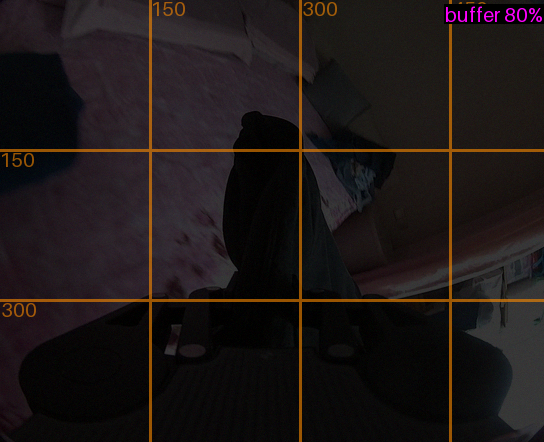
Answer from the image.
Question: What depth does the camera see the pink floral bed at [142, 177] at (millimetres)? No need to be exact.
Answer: around 405 millimeters

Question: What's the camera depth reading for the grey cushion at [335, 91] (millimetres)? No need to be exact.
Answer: around 1417 millimeters

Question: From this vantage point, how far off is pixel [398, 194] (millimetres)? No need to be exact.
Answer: around 1734 millimeters

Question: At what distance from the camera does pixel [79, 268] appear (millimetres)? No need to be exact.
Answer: around 262 millimeters

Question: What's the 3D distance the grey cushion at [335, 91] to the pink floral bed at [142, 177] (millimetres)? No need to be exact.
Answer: around 1388 millimeters

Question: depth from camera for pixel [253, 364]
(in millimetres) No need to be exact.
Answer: around 56 millimeters

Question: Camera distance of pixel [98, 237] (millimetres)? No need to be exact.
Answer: around 304 millimeters

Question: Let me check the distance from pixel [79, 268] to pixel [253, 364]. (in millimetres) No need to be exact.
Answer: around 320 millimeters

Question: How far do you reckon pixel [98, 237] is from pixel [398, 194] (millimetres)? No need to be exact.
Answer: around 1881 millimeters

